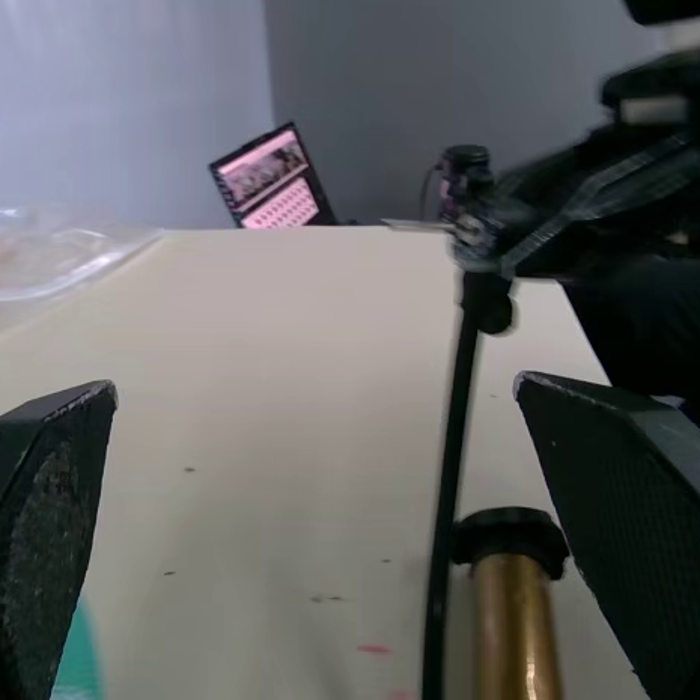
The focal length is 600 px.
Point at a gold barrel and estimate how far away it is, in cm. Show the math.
Location: (517, 633)
Edges: (478, 628), (551, 626)
Size in the image = sqrt((551 - 478)**2 + (628 - 626)**2) = 73 px
Actual size ~ 2.4 cm
Depth = focal length * actual size / size in the image = 600 * 2.4 / 73 = 19.7 cm
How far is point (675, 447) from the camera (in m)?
0.068
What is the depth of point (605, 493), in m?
0.078
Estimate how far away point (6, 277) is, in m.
0.524
